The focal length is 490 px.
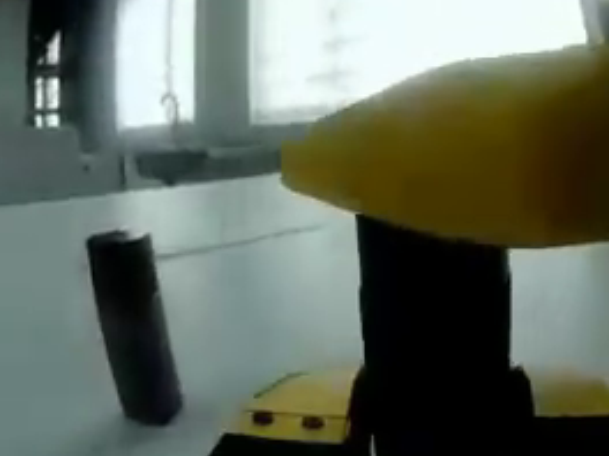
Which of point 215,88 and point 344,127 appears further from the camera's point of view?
point 215,88

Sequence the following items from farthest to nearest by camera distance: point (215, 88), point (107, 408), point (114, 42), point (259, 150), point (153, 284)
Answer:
point (114, 42) → point (215, 88) → point (259, 150) → point (107, 408) → point (153, 284)

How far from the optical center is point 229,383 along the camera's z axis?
25.6 centimetres

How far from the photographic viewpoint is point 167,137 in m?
3.16

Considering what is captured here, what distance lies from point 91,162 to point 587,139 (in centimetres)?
305.5

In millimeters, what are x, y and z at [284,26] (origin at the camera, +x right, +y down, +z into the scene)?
(-112, -877, 2031)

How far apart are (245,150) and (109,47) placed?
2739mm

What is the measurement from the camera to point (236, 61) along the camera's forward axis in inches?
93.64

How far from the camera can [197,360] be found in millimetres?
286

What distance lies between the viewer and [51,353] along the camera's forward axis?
294 mm

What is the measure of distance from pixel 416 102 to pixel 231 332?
0.28 m

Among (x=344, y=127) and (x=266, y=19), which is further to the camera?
(x=266, y=19)

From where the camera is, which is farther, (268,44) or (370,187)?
(268,44)

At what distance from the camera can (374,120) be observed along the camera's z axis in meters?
0.07

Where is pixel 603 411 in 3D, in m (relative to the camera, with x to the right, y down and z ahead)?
(0.059, 0.041, 0.084)

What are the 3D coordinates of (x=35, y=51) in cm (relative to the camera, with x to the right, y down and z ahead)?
(-295.9, -168.3, 438.9)

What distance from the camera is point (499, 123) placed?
0.06 meters

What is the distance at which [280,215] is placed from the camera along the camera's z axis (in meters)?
0.70

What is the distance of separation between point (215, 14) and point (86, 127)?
272.9 centimetres

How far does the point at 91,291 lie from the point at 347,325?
0.25 metres

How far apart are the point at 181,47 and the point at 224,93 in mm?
624

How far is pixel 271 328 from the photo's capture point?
0.33 meters

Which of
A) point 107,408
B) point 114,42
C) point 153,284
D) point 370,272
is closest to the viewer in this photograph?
point 370,272
